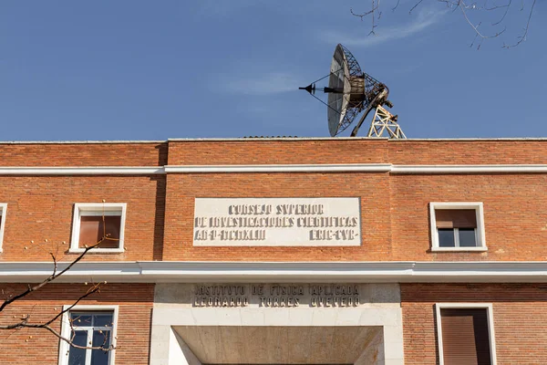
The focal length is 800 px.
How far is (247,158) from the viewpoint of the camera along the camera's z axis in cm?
2128

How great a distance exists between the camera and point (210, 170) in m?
21.1

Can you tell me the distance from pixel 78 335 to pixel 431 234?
929cm

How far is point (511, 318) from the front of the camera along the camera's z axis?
64.4 feet

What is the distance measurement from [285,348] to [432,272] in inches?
170

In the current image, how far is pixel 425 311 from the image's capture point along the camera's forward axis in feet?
64.7

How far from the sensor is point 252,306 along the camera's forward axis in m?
19.9

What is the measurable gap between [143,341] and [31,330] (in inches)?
112

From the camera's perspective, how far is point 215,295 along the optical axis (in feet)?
65.7

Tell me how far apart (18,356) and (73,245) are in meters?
3.07

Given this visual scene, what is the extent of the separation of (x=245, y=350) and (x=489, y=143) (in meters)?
8.48

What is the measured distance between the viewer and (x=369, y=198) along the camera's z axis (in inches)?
814

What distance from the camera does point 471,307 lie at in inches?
779

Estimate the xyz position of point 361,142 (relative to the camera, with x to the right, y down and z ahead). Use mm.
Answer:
(2335, -1052, 21250)

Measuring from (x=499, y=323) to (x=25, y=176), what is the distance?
12.9 m

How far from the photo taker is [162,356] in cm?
1944

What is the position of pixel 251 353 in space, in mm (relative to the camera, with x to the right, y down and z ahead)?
(-592, 4530, 21219)

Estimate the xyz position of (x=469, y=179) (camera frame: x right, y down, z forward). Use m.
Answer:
(5.16, -0.08, 21.11)
